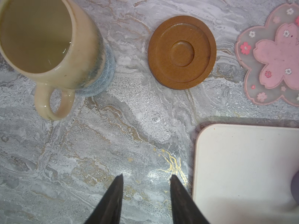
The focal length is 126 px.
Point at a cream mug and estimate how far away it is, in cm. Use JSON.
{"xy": [34, 36], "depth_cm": 15.7}
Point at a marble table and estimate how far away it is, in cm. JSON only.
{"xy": [84, 139], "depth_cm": 22.7}
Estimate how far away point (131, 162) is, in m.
0.225
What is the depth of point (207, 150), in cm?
21.5
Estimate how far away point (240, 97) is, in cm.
21.2
